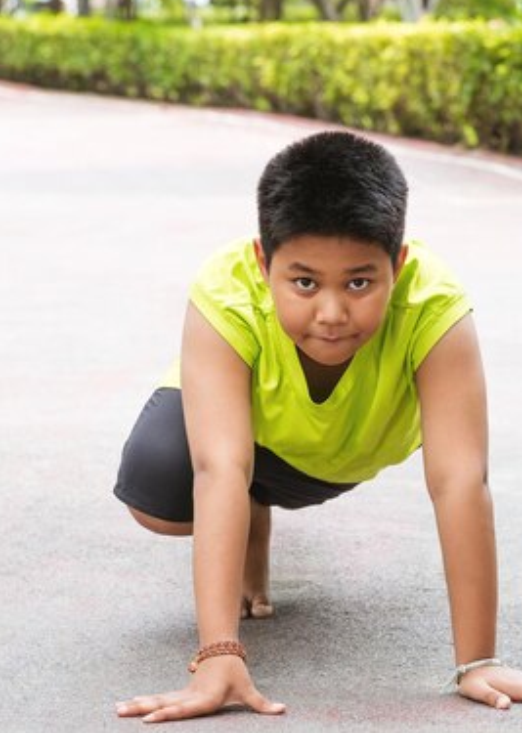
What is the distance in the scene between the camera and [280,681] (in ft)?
14.9

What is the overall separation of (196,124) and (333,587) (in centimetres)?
1961

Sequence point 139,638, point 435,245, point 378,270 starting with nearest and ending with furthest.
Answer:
point 378,270, point 139,638, point 435,245

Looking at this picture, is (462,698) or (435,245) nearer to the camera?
(462,698)

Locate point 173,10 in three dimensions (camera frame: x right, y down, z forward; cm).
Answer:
(-183, -737, 4662)

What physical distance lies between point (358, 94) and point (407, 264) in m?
18.2

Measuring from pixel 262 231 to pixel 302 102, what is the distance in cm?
2103

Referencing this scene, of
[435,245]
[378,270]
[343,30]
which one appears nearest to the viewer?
[378,270]

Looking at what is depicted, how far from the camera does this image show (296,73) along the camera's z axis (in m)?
24.4

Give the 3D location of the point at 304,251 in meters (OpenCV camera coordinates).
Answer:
(0.08, -0.20, 4.01)

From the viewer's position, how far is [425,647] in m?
4.77

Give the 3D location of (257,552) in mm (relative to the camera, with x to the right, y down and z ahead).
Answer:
(-8, 410, 5019)

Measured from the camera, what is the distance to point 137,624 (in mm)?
4980

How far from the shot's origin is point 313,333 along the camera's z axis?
13.3 feet

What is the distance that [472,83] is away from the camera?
19.0 meters

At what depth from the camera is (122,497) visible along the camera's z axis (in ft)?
15.3

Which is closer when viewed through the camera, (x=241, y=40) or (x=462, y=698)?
(x=462, y=698)

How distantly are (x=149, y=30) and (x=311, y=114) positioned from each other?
5979mm

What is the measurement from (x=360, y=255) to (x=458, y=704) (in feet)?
3.02

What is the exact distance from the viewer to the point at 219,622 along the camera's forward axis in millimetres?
4139

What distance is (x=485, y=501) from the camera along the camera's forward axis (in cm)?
421

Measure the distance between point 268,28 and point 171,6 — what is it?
20784 mm

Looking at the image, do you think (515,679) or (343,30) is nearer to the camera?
(515,679)
